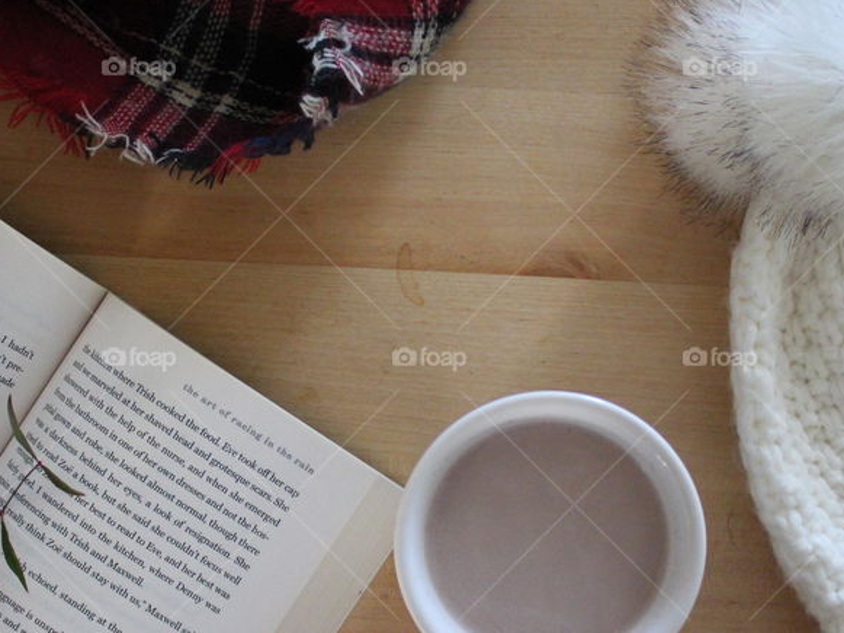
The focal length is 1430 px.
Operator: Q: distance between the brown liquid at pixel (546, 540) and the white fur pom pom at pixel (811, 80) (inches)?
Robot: 6.8 inches
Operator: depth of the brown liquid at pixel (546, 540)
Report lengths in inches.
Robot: 18.8 inches
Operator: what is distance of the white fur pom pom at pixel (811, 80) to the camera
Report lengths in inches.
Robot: 18.3 inches
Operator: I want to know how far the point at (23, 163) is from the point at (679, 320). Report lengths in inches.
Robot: 9.7 inches
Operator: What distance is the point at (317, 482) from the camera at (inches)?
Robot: 20.1 inches
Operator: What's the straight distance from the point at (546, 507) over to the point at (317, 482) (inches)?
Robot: 3.4 inches
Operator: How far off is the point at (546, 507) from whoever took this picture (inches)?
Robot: 18.7 inches
